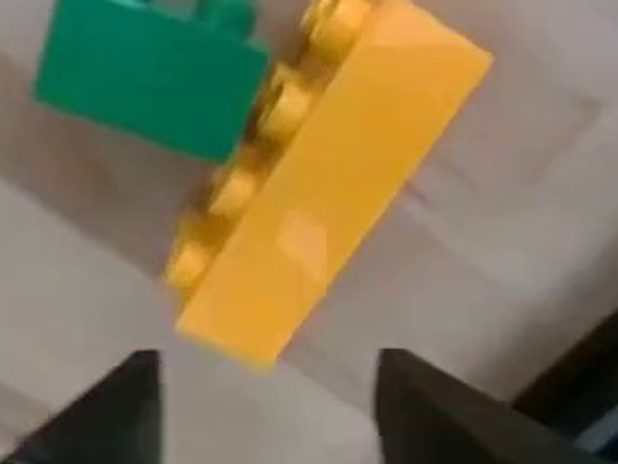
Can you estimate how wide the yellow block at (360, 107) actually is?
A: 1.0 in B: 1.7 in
A
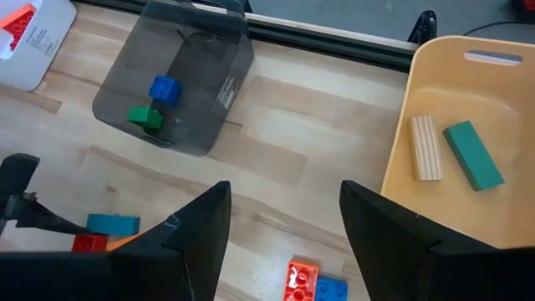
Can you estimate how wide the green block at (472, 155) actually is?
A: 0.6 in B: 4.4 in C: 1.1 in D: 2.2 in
C
